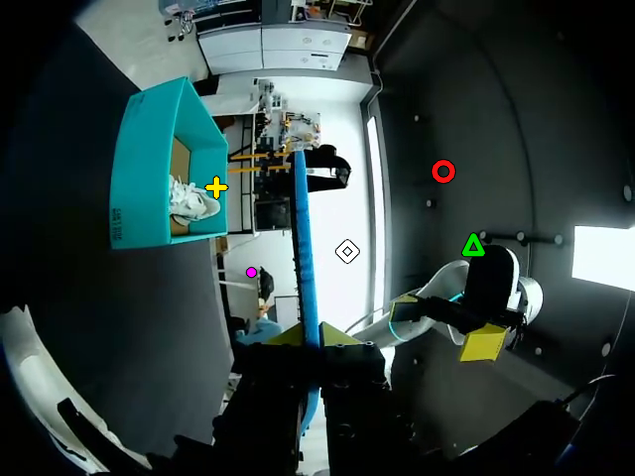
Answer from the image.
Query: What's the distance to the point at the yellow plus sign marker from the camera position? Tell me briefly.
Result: 0.58 m.
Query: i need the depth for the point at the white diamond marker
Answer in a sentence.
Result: The point at the white diamond marker sits about 3.36 m away.
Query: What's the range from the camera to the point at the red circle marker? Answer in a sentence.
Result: It's about 2.47 m away.
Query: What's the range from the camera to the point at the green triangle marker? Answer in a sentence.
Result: It's 2.06 m away.
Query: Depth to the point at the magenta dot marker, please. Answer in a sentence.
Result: The depth is 3.06 m.
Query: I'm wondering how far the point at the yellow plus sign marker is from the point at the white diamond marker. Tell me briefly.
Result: Roughly 2.91 m in a straight line.
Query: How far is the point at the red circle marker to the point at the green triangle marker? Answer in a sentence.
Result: I'd say 1.14 m.
